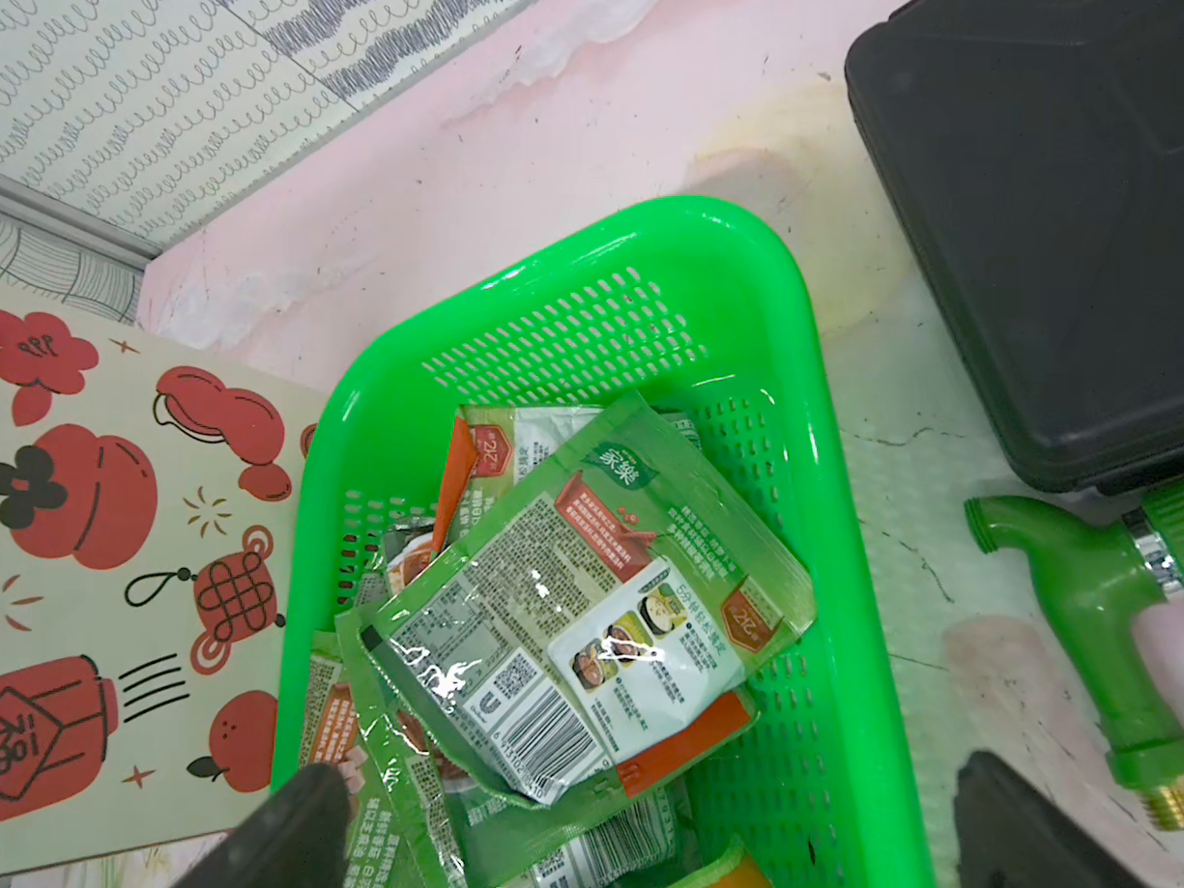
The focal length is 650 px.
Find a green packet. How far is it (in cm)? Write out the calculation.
Pixel: (576, 641)
Edges: (452, 761), (746, 504)
Size in pixels = √((746 − 452)² + (761 − 504)²) = 390 px
Actual size ≈ 15.5 cm
Distance from the camera = focal length × actual size ÷ size in pixels = 650 × 15.5 ÷ 390 = 25.8 cm
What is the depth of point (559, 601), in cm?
27.1
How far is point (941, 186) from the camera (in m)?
0.235
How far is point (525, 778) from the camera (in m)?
0.249
